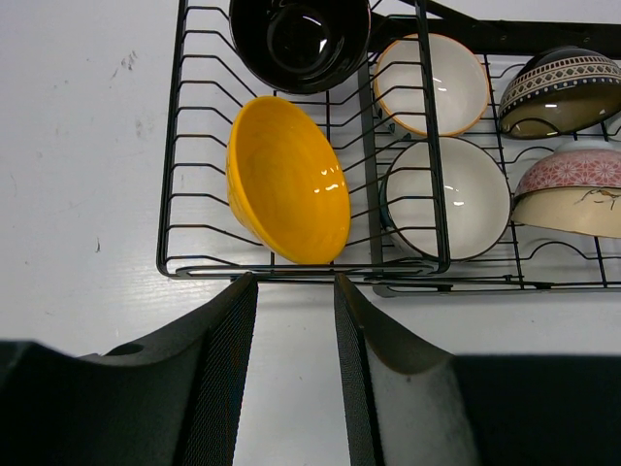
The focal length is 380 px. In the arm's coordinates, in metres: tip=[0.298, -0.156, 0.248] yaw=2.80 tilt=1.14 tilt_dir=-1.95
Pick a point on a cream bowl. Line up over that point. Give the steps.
Cream bowl: pixel (460, 78)
Spot straight below the gripper: (282, 313)
Error right in the image ≈ 0.168 m
Error up in the image ≈ 0.229 m
Image right, in the arm's axes = (cos(yaw), sin(yaw)) = (cos(2.80), sin(2.80)) = (-0.942, 0.335)
Image up, in the arm's axes = (-sin(yaw), cos(yaw)) = (-0.335, -0.942)
Move = error right × image right + error up × image up = 0.168 × (-0.942, 0.335) + 0.229 × (-0.335, -0.942) = (-0.235, -0.159) m
Goal = tip + move = (0.298, -0.156) + (-0.235, -0.159) = (0.063, -0.315) m
Length of the move = √((-0.235)² + (-0.159)²) = 0.284 m
Lined up already (within 0.02 m)? 0.284 ≥ 0.02, so no
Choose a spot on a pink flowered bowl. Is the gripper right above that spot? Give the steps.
Pink flowered bowl: pixel (574, 167)
Spot straight below the gripper: (282, 313)
Error right in the image ≈ 0.243 m
Error up in the image ≈ 0.120 m
Image right, in the arm's axes = (cos(yaw), sin(yaw)) = (cos(2.80), sin(2.80)) = (-0.942, 0.335)
Image up, in the arm's axes = (-sin(yaw), cos(yaw)) = (-0.335, -0.942)
Move = error right × image right + error up × image up = 0.243 × (-0.942, 0.335) + 0.120 × (-0.335, -0.942) = (-0.269, -0.032) m
Goal = tip + move = (0.298, -0.156) + (-0.269, -0.032) = (0.029, -0.188) m
Length of the move = √((-0.269)² + (-0.032)²) = 0.271 m
Lined up (within 0.02 m)? 0.271 ≥ 0.02, so no
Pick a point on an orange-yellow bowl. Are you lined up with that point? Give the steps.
Orange-yellow bowl: pixel (285, 180)
Spot straight below the gripper: (282, 313)
Error right in the image ≈ -0.003 m
Error up in the image ≈ 0.093 m
Image right, in the arm's axes = (cos(yaw), sin(yaw)) = (cos(2.80), sin(2.80)) = (-0.942, 0.335)
Image up, in the arm's axes = (-sin(yaw), cos(yaw)) = (-0.335, -0.942)
Move = error right × image right + error up × image up = -0.003 × (-0.942, 0.335) + 0.093 × (-0.335, -0.942) = (-0.028, -0.089) m
Goal = tip + move = (0.298, -0.156) + (-0.028, -0.089) = (0.270, -0.245) m
Length of the move = √((-0.028)² + (-0.089)²) = 0.093 m
Lined up (within 0.02 m)? 0.093 ≥ 0.02, so no
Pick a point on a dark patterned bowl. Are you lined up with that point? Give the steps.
Dark patterned bowl: pixel (566, 91)
Spot straight below the gripper: (282, 313)
Error right in the image ≈ 0.251 m
Error up in the image ≈ 0.199 m
Image right, in the arm's axes = (cos(yaw), sin(yaw)) = (cos(2.80), sin(2.80)) = (-0.942, 0.335)
Image up, in the arm's axes = (-sin(yaw), cos(yaw)) = (-0.335, -0.942)
Move = error right × image right + error up × image up = 0.251 × (-0.942, 0.335) + 0.199 × (-0.335, -0.942) = (-0.303, -0.103) m
Goal = tip + move = (0.298, -0.156) + (-0.303, -0.103) = (-0.005, -0.259) m
Length of the move = √((-0.303)² + (-0.103)²) = 0.320 m
Lined up (within 0.02 m)? 0.320 ≥ 0.02, so no
